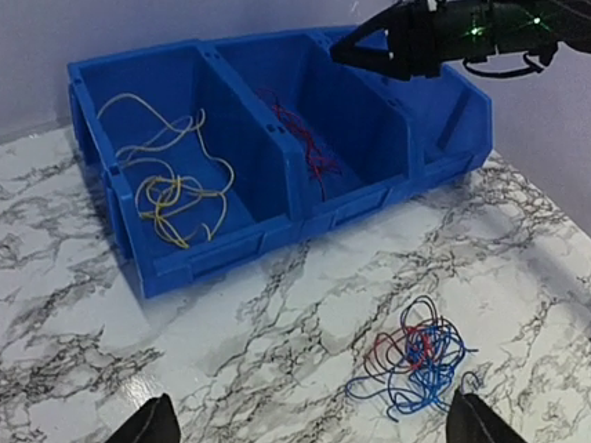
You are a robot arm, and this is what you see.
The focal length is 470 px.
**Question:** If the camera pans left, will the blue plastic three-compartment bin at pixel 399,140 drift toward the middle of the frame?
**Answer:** no

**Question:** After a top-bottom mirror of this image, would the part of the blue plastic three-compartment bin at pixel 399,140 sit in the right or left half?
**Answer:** right

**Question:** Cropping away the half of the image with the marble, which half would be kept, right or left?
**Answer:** right

